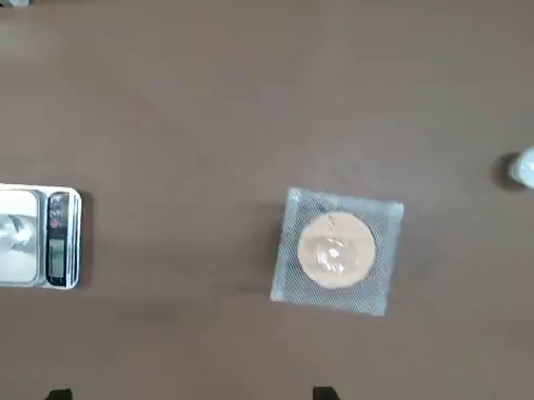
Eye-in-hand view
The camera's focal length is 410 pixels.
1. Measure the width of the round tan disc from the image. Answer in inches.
roughly 3.3 inches
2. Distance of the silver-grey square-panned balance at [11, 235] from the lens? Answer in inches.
roughly 23.0 inches
